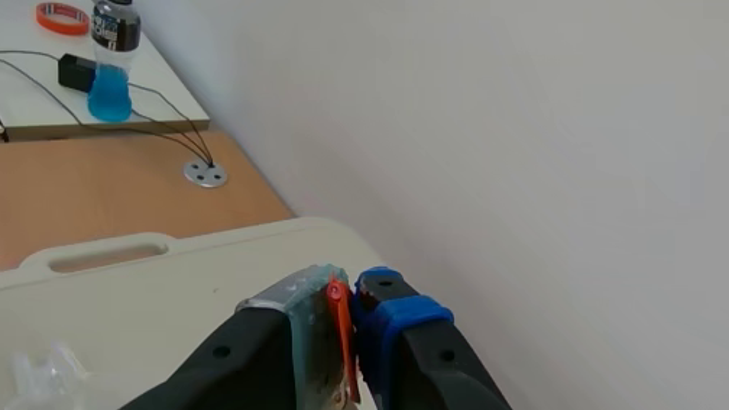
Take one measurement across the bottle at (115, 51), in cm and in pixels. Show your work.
Actual size: about 6.0 cm
Edges: (95, 50), (133, 52)
Size in pixels = sqrt((133 - 95)^2 + (52 - 50)^2) = 38 px
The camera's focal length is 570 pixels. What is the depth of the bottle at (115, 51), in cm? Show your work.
Distance = focal length * actual size / size in pixels = 570 * 6.0 / 38 = 90.0 cm
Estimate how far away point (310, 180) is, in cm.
94.9
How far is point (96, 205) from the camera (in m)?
0.840
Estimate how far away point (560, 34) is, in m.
0.595
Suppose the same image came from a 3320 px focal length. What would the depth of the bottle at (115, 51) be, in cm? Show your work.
Distance = focal length * actual size / size in pixels = 3320 * 6.0 / 38 = 524.2 cm
